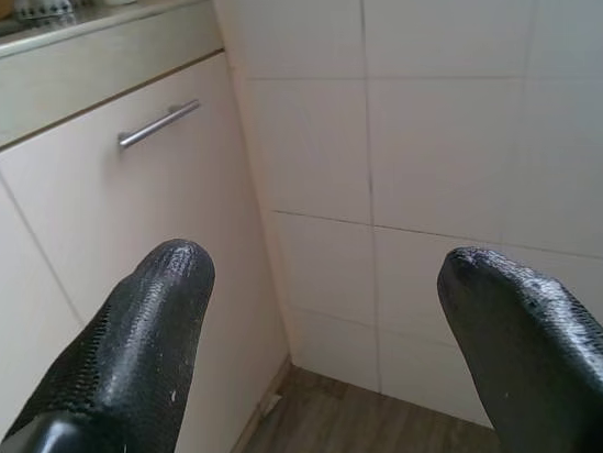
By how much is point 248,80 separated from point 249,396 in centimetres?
61.1

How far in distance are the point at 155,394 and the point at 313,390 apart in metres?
1.019

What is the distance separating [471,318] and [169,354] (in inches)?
2.26

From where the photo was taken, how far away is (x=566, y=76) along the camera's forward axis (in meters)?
0.503

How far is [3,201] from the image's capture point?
0.427 meters

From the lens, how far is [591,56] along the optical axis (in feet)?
1.582

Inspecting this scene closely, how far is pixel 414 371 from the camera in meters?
0.893

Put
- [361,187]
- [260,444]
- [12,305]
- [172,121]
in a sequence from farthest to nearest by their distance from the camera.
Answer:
[260,444], [361,187], [172,121], [12,305]

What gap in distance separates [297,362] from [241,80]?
25.63 inches

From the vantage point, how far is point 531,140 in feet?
1.831

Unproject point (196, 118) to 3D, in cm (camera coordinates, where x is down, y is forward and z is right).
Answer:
(-15.3, 63.1, -15.0)

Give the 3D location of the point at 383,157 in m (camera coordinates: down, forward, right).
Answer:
(-0.101, 0.665, 0.122)

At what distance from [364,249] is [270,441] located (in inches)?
18.11

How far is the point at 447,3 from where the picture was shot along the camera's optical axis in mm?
514

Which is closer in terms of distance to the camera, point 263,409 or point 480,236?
point 480,236

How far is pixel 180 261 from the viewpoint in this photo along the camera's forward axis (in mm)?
89

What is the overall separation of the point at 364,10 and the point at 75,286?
1.587ft

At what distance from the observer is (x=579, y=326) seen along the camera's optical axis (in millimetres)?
65

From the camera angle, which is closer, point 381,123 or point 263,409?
point 381,123

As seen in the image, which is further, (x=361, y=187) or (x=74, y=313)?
(x=361, y=187)

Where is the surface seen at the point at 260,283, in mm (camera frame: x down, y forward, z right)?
(110, 871, -79)

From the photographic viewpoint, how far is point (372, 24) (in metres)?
0.564

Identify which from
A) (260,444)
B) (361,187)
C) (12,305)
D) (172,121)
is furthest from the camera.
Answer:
(260,444)
